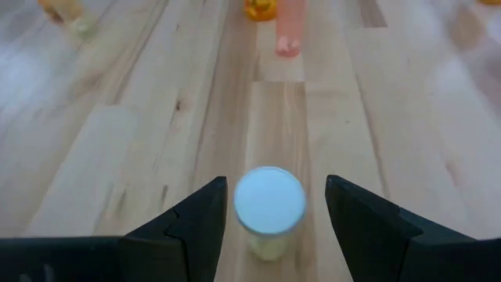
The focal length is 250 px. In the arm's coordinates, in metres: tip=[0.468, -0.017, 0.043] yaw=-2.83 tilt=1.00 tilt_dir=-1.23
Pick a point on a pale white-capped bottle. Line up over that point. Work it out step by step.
Pale white-capped bottle: pixel (269, 205)
Where the gripper would land: (276, 187)
Error right in the picture ≈ -0.003 m
Error up in the picture ≈ -0.014 m
Picture right, in the arm's axes = (cos(yaw), sin(yaw)) = (cos(-2.83), sin(-2.83)) = (-0.952, -0.307)
Picture up, in the arm's axes = (-sin(yaw), cos(yaw)) = (0.307, -0.952)
Move = error right × picture right + error up × picture up = -0.003 × (-0.952, -0.307) + (-0.014) × (0.307, -0.952) = (-0.001, 0.014) m
Target = tip + move = (0.468, -0.017) + (-0.001, 0.014) = (0.467, -0.003) m
Distance to move = √((-0.001)² + 0.014²) = 0.014 m
Lined up to begin with (within 0.02 m)? 0.014 < 0.02, so yes
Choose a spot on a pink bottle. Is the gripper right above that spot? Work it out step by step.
Pink bottle: pixel (289, 31)
Where the gripper would land: (276, 187)
Error right in the picture ≈ 0.020 m
Error up in the picture ≈ 0.156 m
Picture right, in the arm's axes = (cos(yaw), sin(yaw)) = (cos(-2.83), sin(-2.83)) = (-0.952, -0.307)
Picture up, in the arm's axes = (-sin(yaw), cos(yaw)) = (0.307, -0.952)
Move = error right × picture right + error up × picture up = 0.020 × (-0.952, -0.307) + 0.156 × (0.307, -0.952) = (0.029, -0.155) m
Target = tip + move = (0.468, -0.017) + (0.029, -0.155) = (0.497, -0.172) m
Distance to move = √(0.029² + (-0.155)²) = 0.158 m
Lined up (within 0.02 m)? 0.158 ≥ 0.02, so no
